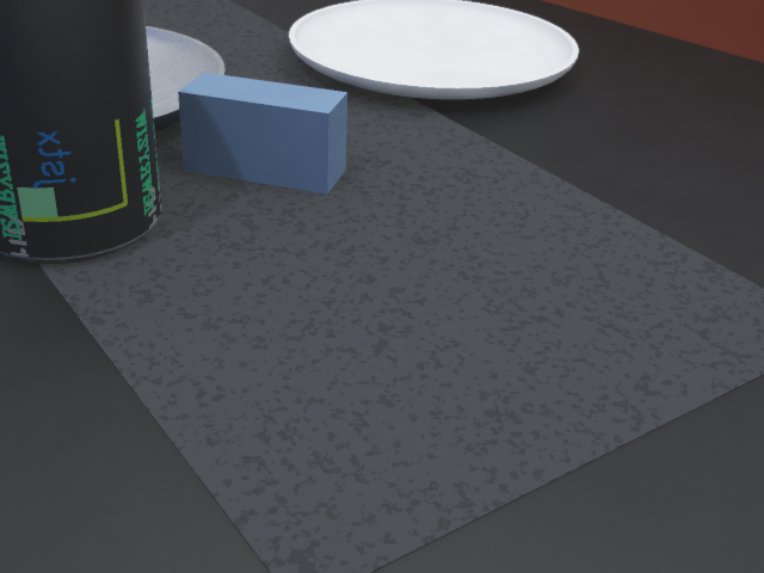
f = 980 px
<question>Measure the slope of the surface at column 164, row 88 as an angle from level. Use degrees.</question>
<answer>0°.</answer>
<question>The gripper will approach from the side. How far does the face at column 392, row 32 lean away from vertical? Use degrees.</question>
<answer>90°.</answer>
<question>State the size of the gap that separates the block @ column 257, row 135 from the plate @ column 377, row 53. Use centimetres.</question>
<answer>7.8 cm.</answer>
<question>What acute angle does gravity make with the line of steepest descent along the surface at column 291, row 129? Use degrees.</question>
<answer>0°.</answer>
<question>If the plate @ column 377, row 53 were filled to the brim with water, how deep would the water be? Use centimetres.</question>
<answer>1.2 cm.</answer>
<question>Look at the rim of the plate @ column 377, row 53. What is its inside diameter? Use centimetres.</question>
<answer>16.4 cm.</answer>
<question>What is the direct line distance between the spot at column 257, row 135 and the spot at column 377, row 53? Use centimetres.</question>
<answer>18.5 cm.</answer>
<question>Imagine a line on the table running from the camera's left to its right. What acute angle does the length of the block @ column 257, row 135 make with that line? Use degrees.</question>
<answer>15°.</answer>
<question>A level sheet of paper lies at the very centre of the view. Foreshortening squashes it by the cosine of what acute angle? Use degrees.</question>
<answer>58°.</answer>
